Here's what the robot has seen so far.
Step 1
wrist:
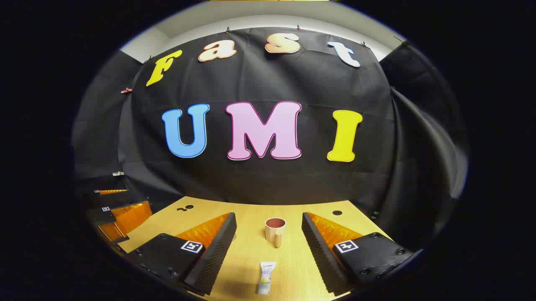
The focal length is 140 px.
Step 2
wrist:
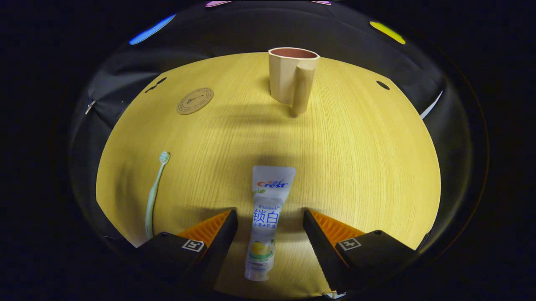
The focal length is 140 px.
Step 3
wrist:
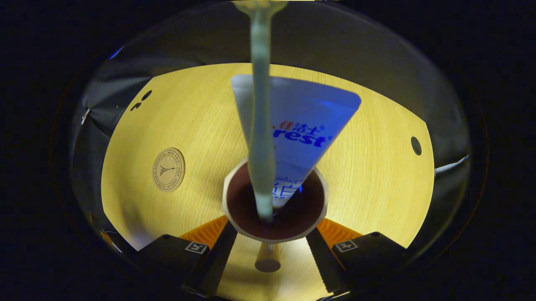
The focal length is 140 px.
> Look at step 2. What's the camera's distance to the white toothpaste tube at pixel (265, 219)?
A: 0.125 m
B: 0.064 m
A
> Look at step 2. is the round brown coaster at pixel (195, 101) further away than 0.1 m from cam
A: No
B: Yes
B
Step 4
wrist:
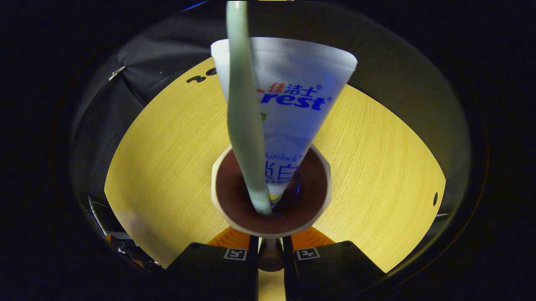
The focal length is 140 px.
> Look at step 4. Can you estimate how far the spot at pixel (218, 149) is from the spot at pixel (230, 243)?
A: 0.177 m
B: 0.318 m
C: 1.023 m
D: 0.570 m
A
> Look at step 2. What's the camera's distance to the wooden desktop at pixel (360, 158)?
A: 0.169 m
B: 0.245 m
A
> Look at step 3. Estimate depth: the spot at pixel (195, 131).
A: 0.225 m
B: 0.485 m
A
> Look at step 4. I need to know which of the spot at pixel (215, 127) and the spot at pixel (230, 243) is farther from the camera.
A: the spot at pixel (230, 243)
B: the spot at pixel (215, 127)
B
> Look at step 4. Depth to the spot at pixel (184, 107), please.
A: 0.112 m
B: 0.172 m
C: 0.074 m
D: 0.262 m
D
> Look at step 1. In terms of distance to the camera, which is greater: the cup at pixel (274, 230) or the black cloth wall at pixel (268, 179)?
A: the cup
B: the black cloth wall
B
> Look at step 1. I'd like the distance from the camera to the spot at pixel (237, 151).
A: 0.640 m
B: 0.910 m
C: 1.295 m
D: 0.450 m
A
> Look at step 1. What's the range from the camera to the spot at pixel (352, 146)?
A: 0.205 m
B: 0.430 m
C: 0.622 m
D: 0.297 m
C
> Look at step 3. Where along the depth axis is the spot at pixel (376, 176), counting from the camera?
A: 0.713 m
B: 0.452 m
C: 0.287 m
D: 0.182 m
D
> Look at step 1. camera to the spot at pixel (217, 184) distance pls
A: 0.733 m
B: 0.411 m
A
